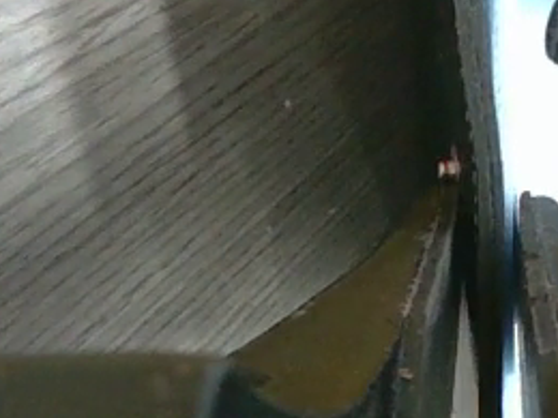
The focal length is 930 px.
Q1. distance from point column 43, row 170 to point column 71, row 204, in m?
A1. 0.006 m.

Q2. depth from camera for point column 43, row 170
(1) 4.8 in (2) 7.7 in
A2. 1

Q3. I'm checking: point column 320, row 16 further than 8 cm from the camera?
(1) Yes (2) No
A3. 1

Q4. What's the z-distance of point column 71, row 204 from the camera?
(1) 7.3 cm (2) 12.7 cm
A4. 2

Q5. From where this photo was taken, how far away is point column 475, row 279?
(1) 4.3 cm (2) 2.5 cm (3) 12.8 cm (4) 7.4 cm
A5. 3

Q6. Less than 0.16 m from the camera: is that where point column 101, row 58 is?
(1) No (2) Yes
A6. 2

